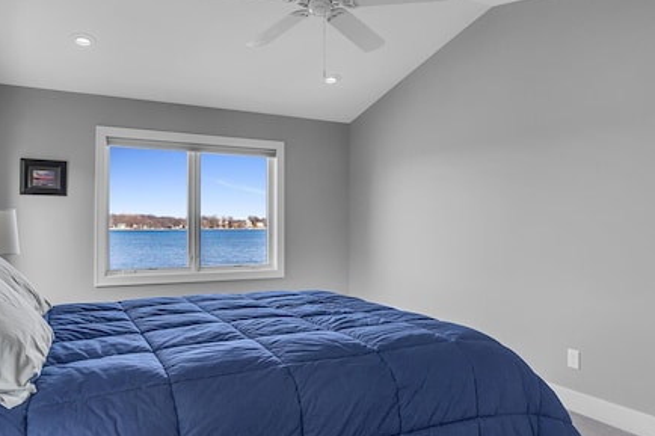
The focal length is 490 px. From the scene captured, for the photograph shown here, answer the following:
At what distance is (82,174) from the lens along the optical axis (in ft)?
13.4

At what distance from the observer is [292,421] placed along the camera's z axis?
1362 mm

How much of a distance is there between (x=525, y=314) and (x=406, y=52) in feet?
7.56

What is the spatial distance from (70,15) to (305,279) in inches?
123

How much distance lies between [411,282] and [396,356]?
2897 mm

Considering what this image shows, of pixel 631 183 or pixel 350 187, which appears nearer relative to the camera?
pixel 631 183

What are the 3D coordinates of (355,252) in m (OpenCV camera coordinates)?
(0.29, 0.38, 5.24)

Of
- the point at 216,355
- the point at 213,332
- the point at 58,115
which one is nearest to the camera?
the point at 216,355

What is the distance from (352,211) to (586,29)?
109 inches

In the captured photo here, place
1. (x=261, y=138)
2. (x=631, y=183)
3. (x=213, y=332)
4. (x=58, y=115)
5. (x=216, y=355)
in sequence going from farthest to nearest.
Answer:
(x=261, y=138) > (x=58, y=115) > (x=631, y=183) > (x=213, y=332) > (x=216, y=355)

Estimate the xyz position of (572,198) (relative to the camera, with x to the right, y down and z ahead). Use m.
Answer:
(1.57, -0.12, 3.20)

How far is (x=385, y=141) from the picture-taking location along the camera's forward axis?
4.83 meters

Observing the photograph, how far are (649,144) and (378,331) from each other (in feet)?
6.80

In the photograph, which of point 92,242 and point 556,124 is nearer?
point 556,124

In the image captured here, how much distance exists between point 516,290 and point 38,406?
316cm

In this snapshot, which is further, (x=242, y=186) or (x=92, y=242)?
(x=242, y=186)

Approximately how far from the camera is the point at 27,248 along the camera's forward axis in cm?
387

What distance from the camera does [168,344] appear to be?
1.64m

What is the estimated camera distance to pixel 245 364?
1.43m

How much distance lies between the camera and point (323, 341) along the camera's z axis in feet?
5.52

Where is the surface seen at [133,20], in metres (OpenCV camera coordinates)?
(-1.33, -1.35, 3.30)

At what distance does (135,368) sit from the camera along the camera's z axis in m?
1.34

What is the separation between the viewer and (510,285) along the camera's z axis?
11.7 feet
